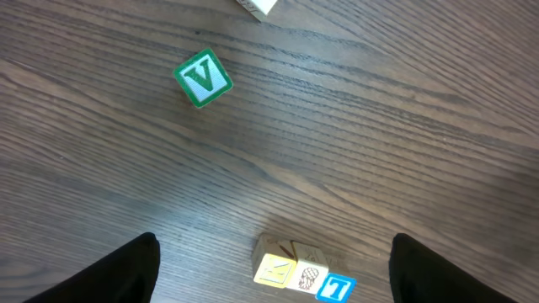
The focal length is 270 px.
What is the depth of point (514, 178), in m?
0.271
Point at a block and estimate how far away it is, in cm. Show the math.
Location: (203, 78)
Edges: (190, 59), (216, 97)
Size in the image = √((216 - 190)² + (97 - 59)²) = 46 px
Real size ≈ 2.8 cm
Depth = focal length · real size / size in the image = 270 · 2.8 / 46 = 16.4 cm
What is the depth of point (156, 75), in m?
0.204
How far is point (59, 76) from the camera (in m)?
0.196
